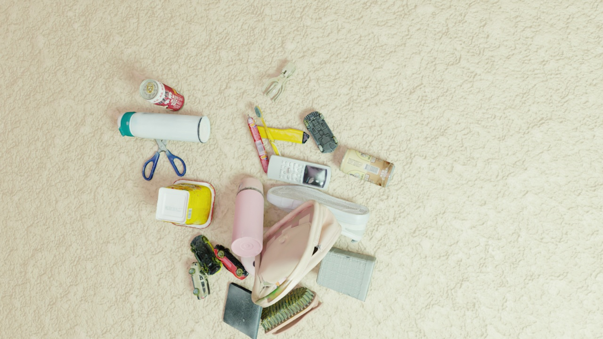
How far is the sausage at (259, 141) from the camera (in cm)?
103.9
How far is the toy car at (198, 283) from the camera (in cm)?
105.1
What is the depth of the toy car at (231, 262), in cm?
103.5
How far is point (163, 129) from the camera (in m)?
1.026
